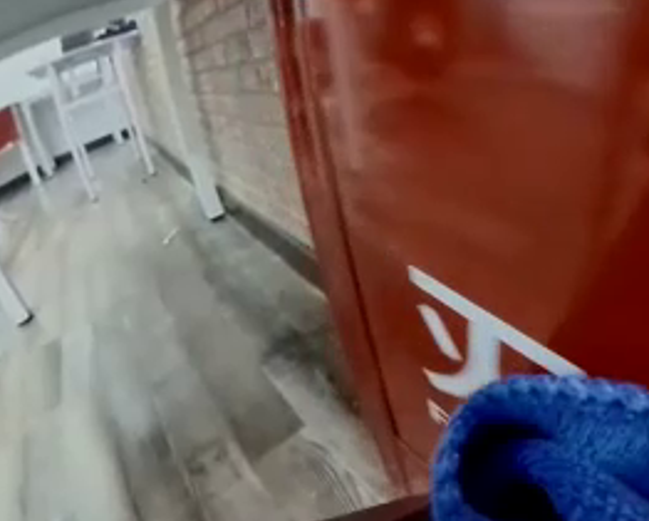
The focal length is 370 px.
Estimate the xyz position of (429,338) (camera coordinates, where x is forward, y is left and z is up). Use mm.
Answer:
(97, -28, -21)

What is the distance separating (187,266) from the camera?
3.767ft

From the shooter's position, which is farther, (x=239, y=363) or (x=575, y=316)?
(x=239, y=363)

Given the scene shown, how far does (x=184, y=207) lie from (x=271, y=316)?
955 millimetres

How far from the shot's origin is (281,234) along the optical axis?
3.186ft

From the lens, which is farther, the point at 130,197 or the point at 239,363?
the point at 130,197

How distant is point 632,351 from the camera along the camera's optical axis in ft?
0.165

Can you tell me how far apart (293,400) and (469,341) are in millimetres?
589

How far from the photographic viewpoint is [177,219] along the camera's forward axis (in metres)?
1.508

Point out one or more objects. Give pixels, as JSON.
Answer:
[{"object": "cloth", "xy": [605, 472]}]

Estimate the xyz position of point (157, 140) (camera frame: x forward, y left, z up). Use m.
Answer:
(2.535, 1.108, 0.771)

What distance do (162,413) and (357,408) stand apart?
37.3 cm

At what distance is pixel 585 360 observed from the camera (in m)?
0.052

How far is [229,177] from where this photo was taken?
1232 mm

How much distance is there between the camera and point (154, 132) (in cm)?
256.3

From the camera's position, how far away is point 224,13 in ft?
2.575

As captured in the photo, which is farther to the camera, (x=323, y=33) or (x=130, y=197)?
(x=130, y=197)

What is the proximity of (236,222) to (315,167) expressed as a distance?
1.253 m
